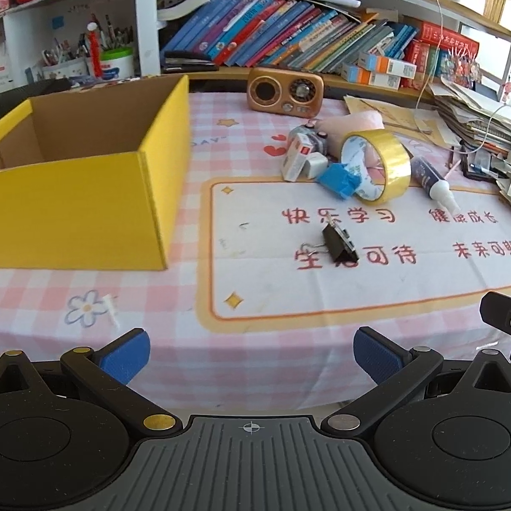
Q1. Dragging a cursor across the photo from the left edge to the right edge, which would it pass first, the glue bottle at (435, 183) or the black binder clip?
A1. The black binder clip

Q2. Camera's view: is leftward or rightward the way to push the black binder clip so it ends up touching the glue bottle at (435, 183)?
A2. Rightward

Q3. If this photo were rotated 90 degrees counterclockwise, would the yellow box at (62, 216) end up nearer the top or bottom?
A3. Bottom

